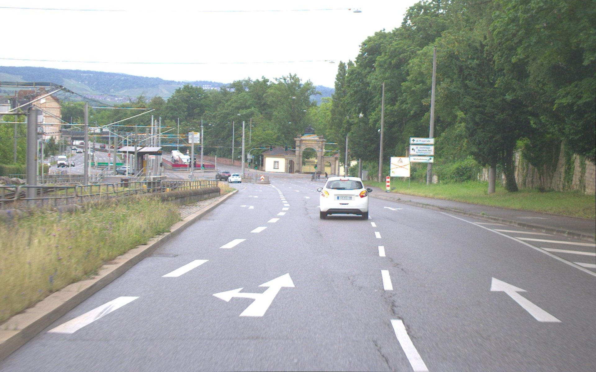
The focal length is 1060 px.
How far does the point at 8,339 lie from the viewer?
9.21m

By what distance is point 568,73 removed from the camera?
130ft

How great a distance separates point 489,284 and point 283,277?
122 inches

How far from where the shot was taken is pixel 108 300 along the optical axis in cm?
1318

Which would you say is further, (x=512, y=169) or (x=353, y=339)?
(x=512, y=169)

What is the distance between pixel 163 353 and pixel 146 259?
29.1 ft

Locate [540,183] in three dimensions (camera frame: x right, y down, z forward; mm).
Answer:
(13839, 50, 60266)

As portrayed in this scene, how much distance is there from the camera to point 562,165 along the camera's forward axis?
5601 cm

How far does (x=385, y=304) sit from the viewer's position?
1302cm

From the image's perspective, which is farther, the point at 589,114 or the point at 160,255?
the point at 589,114

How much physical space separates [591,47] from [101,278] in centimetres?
2792

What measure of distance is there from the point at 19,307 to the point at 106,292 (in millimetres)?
3137

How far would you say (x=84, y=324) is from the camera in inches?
433

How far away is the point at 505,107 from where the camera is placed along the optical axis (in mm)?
53183

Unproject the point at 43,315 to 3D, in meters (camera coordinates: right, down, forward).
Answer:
(-2.58, 1.35, 10.89)

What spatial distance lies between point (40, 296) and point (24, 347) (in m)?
2.14

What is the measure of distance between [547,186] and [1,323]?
171 feet

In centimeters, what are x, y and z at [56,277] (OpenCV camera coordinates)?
(-284, 112, 1257)

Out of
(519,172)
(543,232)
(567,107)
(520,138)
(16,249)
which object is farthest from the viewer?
(519,172)

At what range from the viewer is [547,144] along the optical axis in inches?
2116

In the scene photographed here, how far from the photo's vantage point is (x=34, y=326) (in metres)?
9.90

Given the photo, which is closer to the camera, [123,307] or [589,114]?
[123,307]

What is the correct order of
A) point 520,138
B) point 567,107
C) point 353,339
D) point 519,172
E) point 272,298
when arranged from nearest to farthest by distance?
1. point 353,339
2. point 272,298
3. point 567,107
4. point 520,138
5. point 519,172
